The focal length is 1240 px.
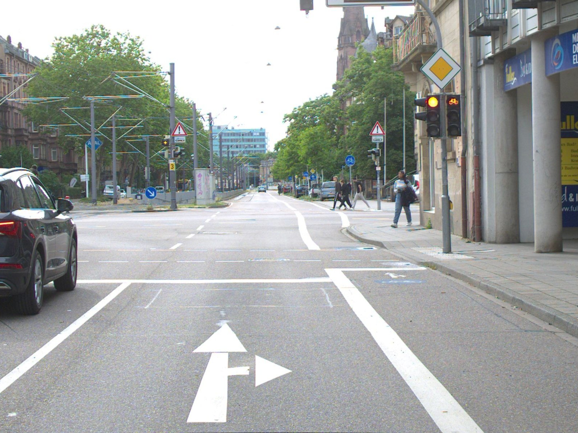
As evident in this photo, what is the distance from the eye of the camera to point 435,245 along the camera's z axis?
2647 centimetres

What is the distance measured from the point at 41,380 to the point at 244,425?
230 centimetres

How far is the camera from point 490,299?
1525 cm

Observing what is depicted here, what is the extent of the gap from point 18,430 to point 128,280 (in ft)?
34.6

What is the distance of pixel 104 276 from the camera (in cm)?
1887

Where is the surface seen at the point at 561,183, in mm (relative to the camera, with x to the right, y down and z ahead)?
(4908, -598, 22341)

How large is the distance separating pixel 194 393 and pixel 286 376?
3.09ft

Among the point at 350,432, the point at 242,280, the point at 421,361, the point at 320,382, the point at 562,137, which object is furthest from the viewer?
the point at 562,137

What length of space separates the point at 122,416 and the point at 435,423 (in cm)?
202

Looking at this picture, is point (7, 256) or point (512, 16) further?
point (512, 16)

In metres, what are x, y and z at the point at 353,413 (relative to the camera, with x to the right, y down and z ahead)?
(0.42, 1.29, 8.15)

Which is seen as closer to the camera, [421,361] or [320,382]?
[320,382]

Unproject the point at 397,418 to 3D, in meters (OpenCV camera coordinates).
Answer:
(0.70, 1.29, 7.95)

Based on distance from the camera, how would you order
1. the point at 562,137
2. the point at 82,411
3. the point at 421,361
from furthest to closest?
the point at 562,137 → the point at 421,361 → the point at 82,411

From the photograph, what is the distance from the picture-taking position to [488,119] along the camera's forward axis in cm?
2673

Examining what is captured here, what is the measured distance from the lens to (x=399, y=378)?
9.53m

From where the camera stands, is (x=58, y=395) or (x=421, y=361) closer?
(x=58, y=395)

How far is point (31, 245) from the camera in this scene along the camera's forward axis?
13230mm

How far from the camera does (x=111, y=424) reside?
7810mm

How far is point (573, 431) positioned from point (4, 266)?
7139 mm

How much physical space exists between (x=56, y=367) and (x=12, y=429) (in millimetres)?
2393

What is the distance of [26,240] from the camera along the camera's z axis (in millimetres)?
13170

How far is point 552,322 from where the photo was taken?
1291cm
